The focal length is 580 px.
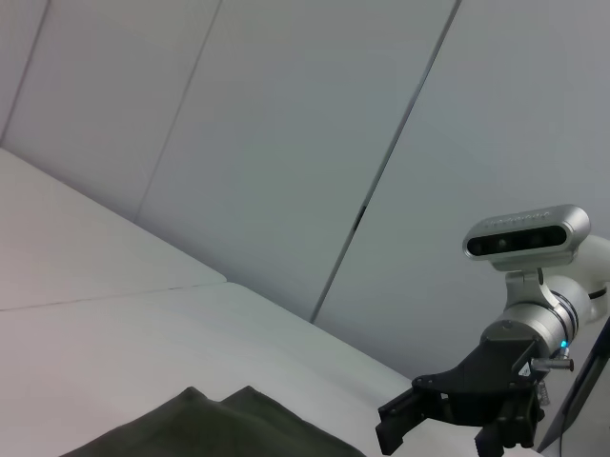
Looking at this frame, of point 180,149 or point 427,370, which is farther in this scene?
point 180,149

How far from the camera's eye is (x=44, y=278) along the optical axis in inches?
26.18

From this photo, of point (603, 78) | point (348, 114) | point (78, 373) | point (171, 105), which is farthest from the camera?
point (171, 105)

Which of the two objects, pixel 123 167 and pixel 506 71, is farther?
pixel 123 167

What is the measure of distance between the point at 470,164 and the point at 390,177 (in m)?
0.122

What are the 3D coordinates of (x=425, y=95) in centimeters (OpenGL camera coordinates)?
(19.5, 21.2, -90.0)

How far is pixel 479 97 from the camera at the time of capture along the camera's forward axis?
0.871 metres

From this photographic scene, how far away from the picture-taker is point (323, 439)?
0.523 metres

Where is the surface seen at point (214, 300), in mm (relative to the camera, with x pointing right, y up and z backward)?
(-122, -98, -843)

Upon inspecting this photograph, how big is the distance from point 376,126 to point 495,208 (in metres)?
0.225

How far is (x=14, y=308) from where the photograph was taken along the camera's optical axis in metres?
0.567

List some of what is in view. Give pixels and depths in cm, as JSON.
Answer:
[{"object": "shirt", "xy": [219, 425], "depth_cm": 50.7}]

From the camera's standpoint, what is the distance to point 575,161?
2.715ft

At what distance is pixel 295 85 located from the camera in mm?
981

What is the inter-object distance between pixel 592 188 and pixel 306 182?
427 mm

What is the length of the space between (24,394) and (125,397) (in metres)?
0.082

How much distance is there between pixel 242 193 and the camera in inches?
40.22

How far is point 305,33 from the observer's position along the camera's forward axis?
0.974 metres
